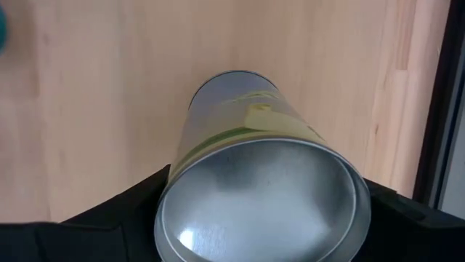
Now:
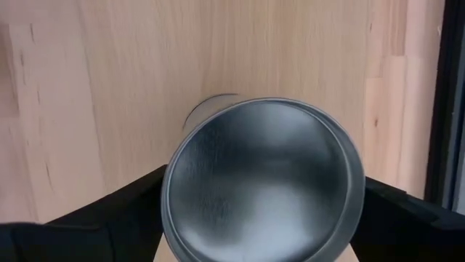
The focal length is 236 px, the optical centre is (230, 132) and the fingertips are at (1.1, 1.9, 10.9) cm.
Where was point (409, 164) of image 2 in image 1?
[403, 166]
